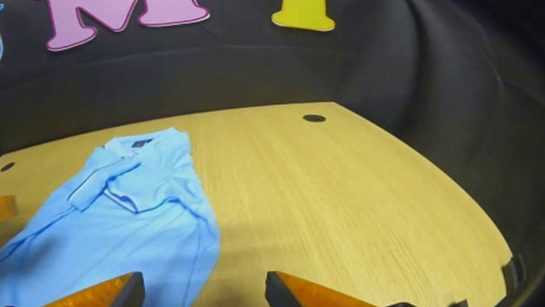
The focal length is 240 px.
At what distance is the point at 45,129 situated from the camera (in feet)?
1.392

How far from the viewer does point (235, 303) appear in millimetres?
172

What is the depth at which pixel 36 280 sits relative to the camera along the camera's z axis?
123 millimetres

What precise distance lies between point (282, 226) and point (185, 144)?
0.285m

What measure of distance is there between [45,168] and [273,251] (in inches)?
21.60

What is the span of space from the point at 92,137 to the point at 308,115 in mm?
588

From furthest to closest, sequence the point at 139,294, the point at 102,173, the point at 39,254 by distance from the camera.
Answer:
1. the point at 102,173
2. the point at 39,254
3. the point at 139,294

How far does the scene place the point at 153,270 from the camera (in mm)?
192

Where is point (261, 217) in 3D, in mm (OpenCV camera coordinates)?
(-12, 89, 283)

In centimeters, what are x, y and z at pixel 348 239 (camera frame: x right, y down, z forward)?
(9.9, 10.8, 25.3)

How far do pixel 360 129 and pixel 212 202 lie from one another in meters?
0.436

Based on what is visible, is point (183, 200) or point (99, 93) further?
point (99, 93)

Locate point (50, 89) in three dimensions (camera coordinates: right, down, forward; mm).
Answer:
(-522, -233, 358)

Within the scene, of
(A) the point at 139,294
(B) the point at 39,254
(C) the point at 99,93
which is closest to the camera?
(A) the point at 139,294

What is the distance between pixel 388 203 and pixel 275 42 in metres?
0.485

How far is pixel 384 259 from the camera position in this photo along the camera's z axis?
0.733 ft

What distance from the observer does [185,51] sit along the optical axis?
18.65 inches

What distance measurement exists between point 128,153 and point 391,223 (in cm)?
49.5

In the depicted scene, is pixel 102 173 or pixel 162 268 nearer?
pixel 162 268

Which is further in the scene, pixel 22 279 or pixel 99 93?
pixel 99 93

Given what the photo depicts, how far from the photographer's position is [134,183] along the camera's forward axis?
32.3 cm

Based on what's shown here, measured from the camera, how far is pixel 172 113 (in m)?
0.586

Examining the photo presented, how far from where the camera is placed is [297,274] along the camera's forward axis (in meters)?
0.207
